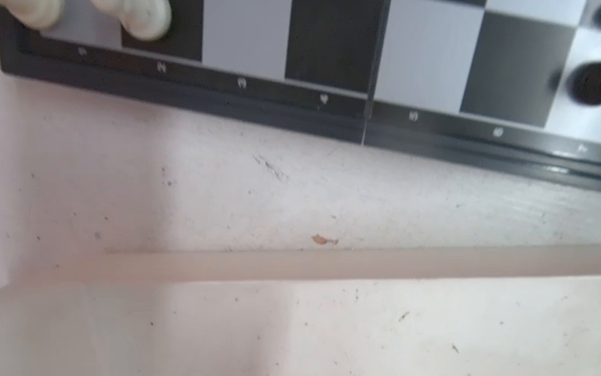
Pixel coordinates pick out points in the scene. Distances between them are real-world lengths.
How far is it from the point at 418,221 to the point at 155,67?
10.7cm

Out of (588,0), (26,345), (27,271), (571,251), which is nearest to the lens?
(588,0)

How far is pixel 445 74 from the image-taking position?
0.392 ft

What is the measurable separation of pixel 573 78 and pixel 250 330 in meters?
0.15

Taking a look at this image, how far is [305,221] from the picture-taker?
0.16 meters

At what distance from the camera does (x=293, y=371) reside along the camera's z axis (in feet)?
0.57

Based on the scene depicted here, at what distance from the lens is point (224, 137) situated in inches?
6.28

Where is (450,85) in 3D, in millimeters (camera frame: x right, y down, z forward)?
(47, -29, 120)

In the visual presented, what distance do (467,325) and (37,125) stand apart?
19.6 centimetres

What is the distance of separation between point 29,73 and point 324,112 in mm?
101

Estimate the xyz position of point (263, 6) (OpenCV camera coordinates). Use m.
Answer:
(-0.010, -0.051, 0.126)

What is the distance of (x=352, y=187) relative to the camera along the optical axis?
0.15 meters

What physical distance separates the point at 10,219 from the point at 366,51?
174 millimetres

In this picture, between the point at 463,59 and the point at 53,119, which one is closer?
the point at 463,59

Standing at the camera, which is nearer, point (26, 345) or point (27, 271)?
point (26, 345)

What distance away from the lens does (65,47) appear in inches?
5.59

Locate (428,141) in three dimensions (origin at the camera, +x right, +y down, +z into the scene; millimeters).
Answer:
(42, -14, 123)

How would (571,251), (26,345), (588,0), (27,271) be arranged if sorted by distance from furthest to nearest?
1. (27,271)
2. (26,345)
3. (571,251)
4. (588,0)

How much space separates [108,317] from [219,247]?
68mm

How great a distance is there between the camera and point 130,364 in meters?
0.19

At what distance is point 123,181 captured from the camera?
0.566ft

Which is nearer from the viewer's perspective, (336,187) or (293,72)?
(293,72)

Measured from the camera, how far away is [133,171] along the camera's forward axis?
0.560 ft
